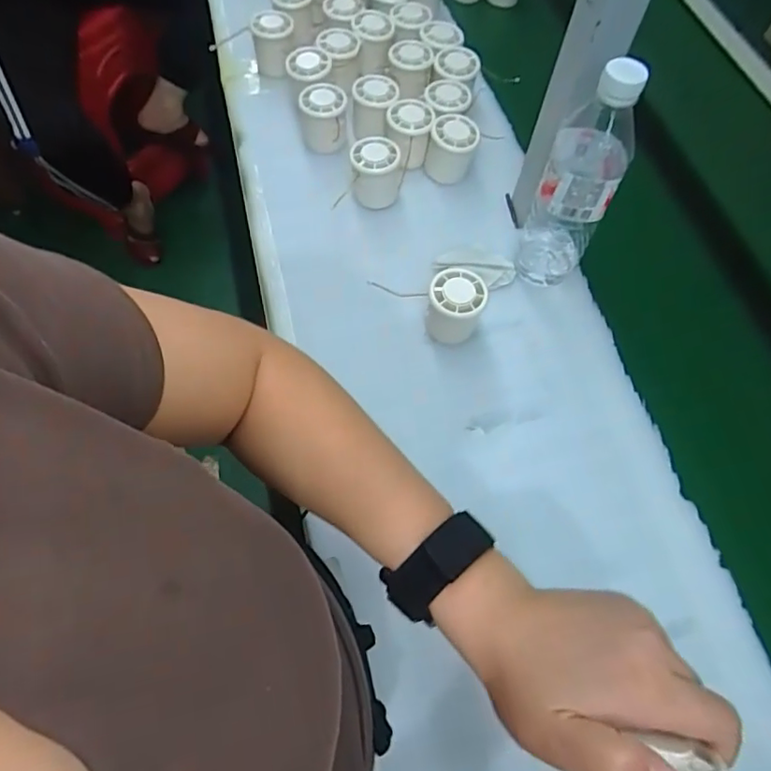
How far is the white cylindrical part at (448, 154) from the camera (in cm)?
65.2
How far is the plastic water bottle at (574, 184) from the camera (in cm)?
51.4
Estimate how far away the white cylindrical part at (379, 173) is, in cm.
63.4
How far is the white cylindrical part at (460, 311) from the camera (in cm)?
55.1
